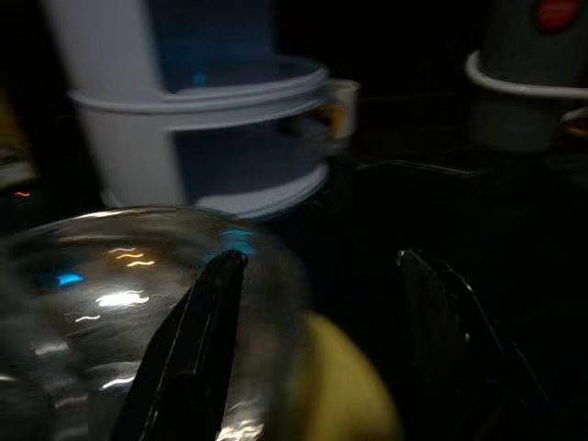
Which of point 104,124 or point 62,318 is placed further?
point 104,124

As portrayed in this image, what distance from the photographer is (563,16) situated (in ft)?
1.236

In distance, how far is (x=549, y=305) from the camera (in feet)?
0.787

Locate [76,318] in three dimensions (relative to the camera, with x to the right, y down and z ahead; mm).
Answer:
(-94, 43, 158)

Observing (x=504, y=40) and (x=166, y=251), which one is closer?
(x=166, y=251)

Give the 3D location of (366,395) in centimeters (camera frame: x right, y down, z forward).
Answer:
(3.1, 8.2, 17.0)

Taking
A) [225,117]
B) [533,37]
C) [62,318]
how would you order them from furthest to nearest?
[533,37]
[225,117]
[62,318]

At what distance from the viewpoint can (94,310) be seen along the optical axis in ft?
0.519

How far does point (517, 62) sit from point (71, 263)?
1.523 feet

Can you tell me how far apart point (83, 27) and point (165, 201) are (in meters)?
0.135

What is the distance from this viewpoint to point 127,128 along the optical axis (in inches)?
11.15

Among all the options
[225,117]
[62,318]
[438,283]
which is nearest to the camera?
[438,283]

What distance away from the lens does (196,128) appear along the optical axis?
28.0 cm

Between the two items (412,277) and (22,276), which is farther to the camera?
(22,276)

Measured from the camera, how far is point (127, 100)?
0.272 metres

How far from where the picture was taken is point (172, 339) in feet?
0.239

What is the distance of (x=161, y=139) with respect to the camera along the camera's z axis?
0.281 m

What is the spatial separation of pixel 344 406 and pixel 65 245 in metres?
0.151

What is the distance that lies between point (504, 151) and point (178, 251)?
17.28 inches

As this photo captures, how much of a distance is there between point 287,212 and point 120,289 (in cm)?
20.2

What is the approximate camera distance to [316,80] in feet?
1.088

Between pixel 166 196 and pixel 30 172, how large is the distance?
0.230m

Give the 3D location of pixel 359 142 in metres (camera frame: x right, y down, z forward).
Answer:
(0.082, -0.099, 0.501)
